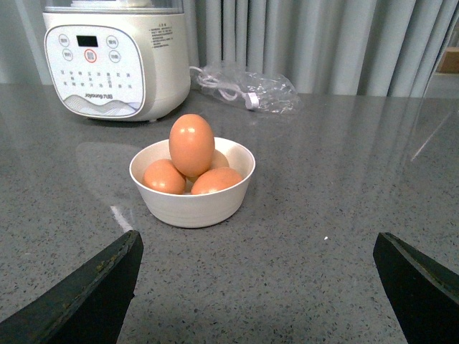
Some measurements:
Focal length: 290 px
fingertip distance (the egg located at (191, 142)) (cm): 16.8
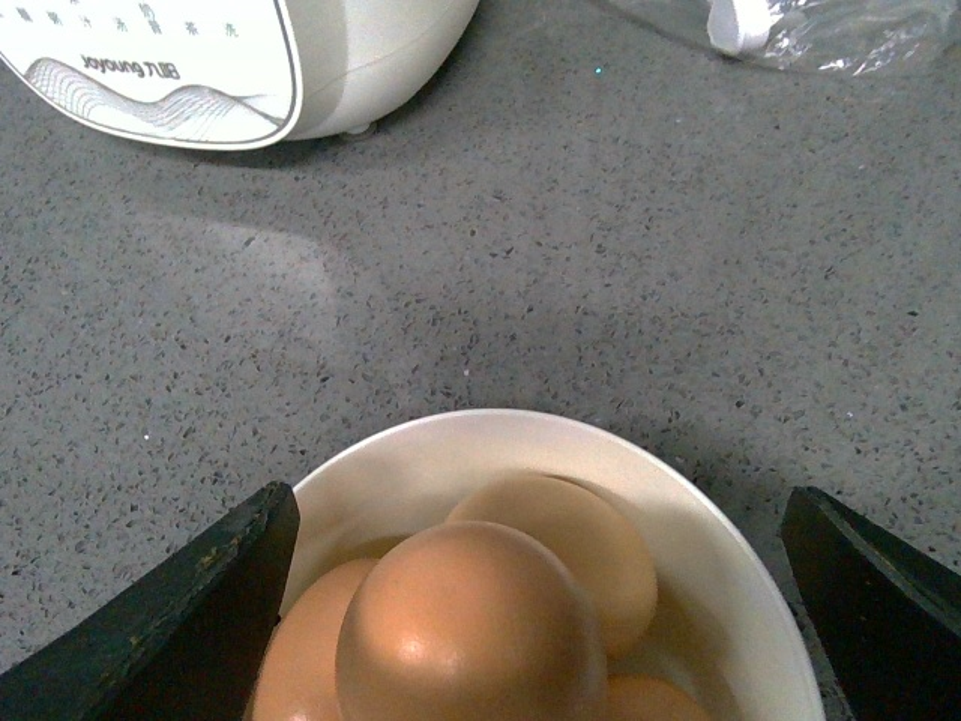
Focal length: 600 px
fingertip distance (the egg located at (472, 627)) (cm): 2.7
